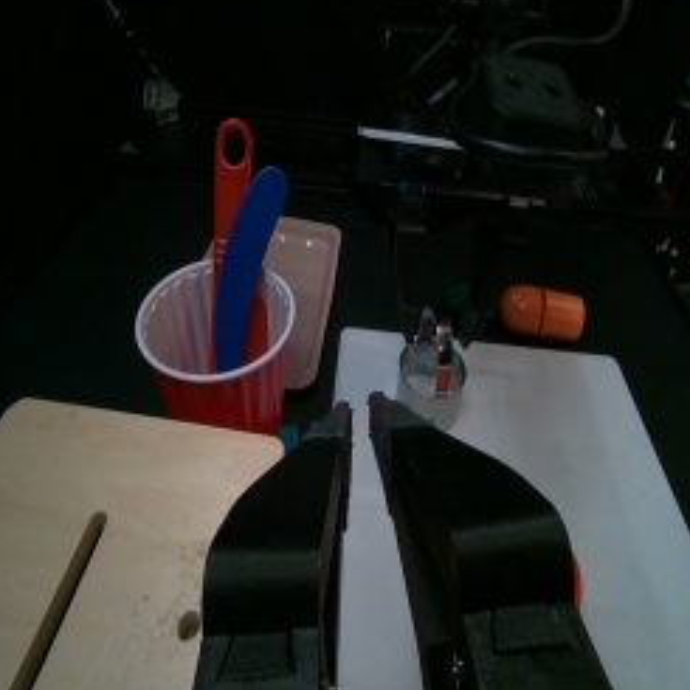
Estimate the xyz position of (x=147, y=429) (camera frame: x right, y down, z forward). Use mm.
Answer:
(-98, 31, 218)

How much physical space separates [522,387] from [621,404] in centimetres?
9.1

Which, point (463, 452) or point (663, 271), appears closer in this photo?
point (463, 452)

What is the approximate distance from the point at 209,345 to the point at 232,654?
0.28 metres

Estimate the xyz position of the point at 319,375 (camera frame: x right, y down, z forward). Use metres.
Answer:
(-0.023, 0.021, 0.408)

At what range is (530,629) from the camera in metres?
0.07

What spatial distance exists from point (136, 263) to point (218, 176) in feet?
0.79

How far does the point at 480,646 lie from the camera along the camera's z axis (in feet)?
0.22

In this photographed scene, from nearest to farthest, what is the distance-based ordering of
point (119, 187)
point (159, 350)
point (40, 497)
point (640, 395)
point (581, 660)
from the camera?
point (581, 660)
point (40, 497)
point (159, 350)
point (640, 395)
point (119, 187)

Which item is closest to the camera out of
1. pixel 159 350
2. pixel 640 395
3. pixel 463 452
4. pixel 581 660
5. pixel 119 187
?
pixel 581 660

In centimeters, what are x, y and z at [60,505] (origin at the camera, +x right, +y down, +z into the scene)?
(-12.4, 5.3, 19.2)

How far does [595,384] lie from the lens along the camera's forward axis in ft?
1.36

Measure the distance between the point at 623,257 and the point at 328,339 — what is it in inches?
15.58

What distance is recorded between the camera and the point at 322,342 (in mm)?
426

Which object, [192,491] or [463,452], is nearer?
[463,452]

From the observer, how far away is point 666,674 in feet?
0.88

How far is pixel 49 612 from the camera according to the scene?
166 mm

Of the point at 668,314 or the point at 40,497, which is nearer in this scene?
the point at 40,497

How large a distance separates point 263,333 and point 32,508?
0.17 meters

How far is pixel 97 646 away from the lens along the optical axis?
0.16 meters

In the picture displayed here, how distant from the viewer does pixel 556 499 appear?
33.8cm

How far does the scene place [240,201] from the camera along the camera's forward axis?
1.006 ft
